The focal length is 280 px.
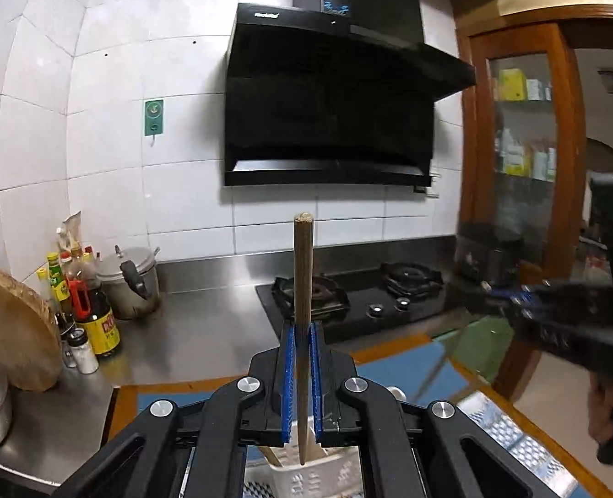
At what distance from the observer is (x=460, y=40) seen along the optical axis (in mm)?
1072

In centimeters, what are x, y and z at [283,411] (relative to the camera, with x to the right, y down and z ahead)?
(-0.6, 4.6, 7.1)

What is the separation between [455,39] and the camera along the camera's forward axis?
1092 mm

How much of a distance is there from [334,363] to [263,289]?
96.5 centimetres

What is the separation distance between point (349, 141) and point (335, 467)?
999mm

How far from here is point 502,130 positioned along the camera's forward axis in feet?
3.577

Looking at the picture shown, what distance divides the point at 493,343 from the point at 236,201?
120.5cm

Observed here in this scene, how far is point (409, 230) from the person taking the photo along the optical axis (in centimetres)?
130.7

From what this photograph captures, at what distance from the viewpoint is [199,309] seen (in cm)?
87.3

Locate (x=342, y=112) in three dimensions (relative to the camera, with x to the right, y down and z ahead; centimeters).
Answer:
(13.2, -50.2, 94.8)

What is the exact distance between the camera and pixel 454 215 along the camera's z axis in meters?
1.393

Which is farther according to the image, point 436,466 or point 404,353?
point 404,353

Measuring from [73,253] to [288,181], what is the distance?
73.6cm

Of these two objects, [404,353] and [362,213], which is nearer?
[404,353]

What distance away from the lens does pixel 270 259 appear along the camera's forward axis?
1085 mm

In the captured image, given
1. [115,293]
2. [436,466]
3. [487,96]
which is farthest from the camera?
[487,96]

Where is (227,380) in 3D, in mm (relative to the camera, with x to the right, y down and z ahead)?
(-173, 288, 555)

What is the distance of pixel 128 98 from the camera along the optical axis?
0.754 m

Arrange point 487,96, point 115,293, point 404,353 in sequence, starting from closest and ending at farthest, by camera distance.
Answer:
1. point 404,353
2. point 115,293
3. point 487,96

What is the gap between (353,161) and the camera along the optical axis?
1054 millimetres

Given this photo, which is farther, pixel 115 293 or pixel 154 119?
pixel 154 119

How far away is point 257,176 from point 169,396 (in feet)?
2.426

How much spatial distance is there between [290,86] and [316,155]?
273mm
